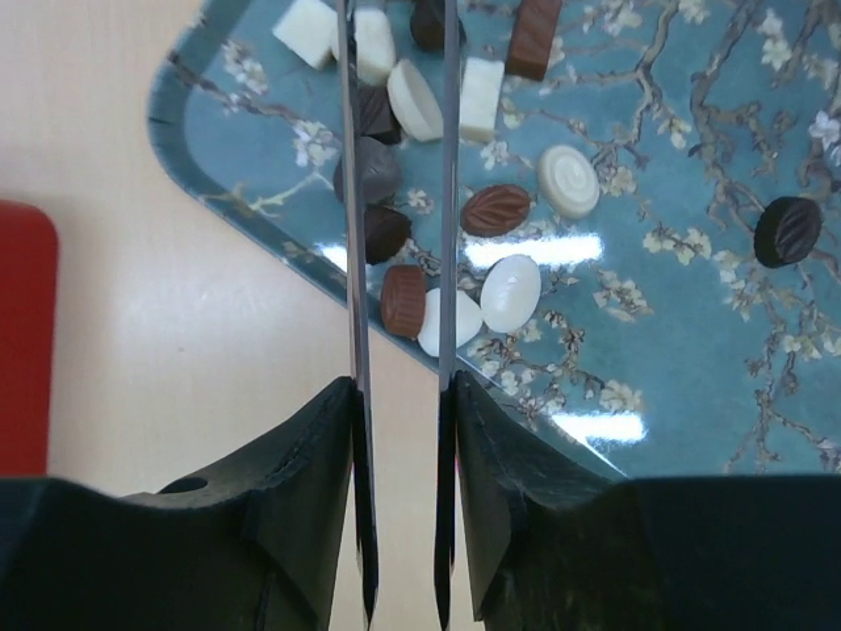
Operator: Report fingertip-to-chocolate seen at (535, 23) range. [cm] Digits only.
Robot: 19.5
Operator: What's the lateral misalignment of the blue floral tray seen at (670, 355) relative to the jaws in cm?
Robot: right: 13.4
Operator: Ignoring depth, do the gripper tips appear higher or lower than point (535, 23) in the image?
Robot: lower
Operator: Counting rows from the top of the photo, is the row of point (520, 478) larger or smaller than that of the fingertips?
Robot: larger
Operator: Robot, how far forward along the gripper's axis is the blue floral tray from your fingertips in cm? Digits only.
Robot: 7.6
